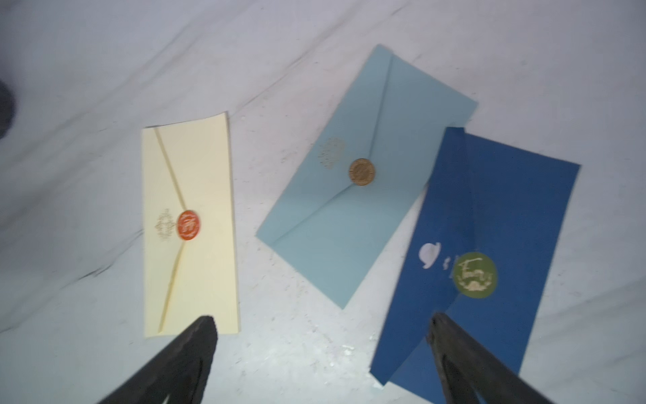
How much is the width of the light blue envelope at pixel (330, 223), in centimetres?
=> around 11.1 centimetres
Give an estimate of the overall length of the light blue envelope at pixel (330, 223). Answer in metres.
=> around 0.222 metres
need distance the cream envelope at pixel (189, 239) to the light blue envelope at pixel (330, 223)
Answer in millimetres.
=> around 161 millimetres
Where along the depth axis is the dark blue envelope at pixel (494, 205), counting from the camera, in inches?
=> around 7.9 inches
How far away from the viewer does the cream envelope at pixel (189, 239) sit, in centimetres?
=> around 25.5 centimetres
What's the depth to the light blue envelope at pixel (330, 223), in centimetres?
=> around 22.7 centimetres
